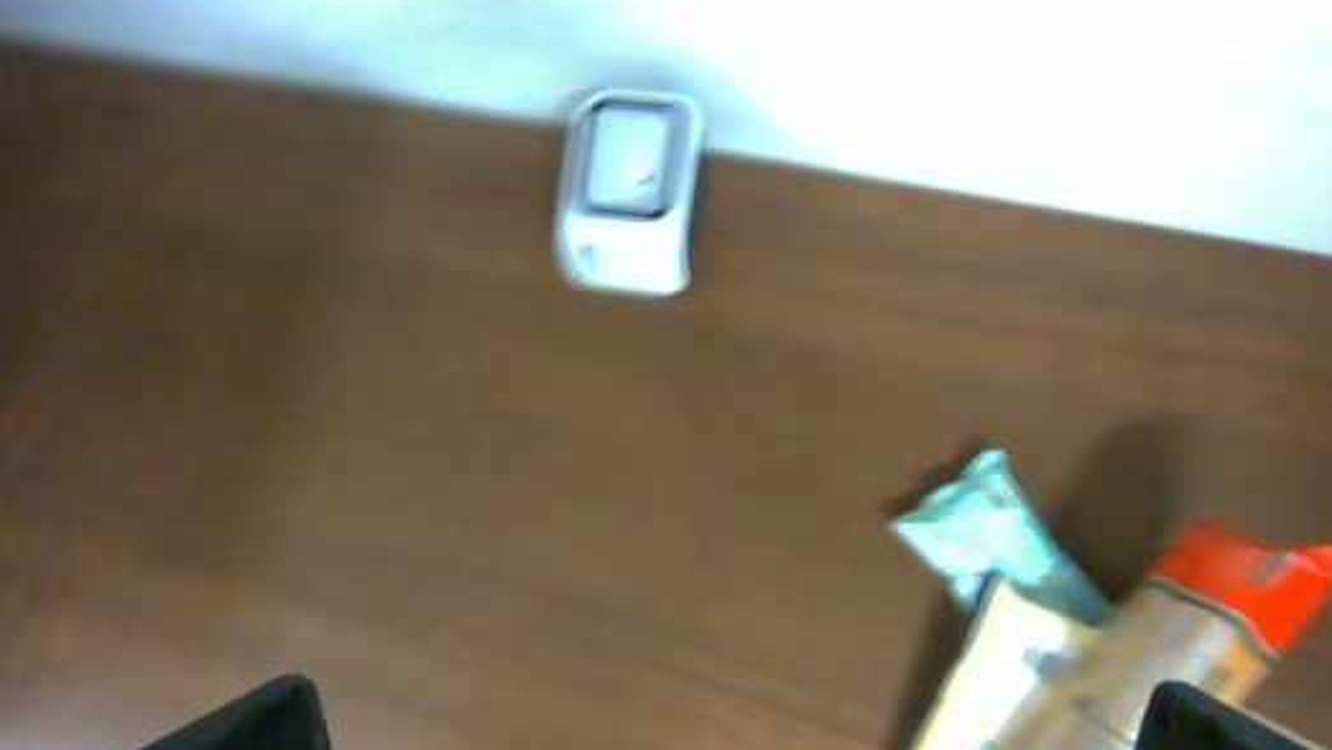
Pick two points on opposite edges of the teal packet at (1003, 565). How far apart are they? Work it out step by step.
Actual span ≈ 6.9 cm
Endpoints: (958, 600), (1046, 534)
Span in the image = √((1046 - 958)² + (600 - 534)²) = 110 px
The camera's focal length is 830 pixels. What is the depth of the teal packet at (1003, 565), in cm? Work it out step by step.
Distance from the camera = focal length · actual span / span in the image = 830 · 6.9 / 110 = 52.1 cm
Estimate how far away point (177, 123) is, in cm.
75.1
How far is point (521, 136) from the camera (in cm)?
71.1
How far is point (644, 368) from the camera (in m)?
0.618
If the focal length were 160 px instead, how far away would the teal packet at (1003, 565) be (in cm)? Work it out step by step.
Distance from the camera = focal length · actual span / span in the image = 160 · 6.9 / 110 = 10.0 cm
